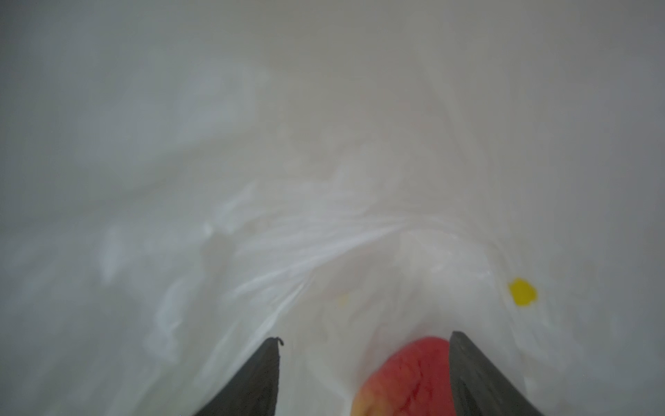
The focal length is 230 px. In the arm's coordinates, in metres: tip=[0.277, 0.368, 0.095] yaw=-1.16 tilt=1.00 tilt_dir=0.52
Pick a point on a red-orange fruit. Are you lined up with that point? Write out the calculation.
Red-orange fruit: at (407, 377)
Where the gripper would land if lowered vertically: (366, 352)
Offset right in the image ≈ 0.026 m
Offset up in the image ≈ -0.013 m
Image right, in the arm's axes = (cos(yaw), sin(yaw)) = (cos(-1.16), sin(-1.16)) = (0.399, -0.917)
Image up, in the arm's axes = (-sin(yaw), cos(yaw)) = (0.917, 0.399)
Move = offset right * image right + offset up * image up = 0.026 * (0.399, -0.917) + (-0.013) * (0.917, 0.399) = (-0.002, -0.029) m
Goal = tip + move = (0.277, 0.368) + (-0.002, -0.029) = (0.275, 0.339) m
Length of the move = sqrt((-0.002)^2 + (-0.029)^2) = 0.029 m
Lined up (within 0.02 m)? 0.029 >= 0.02, so no
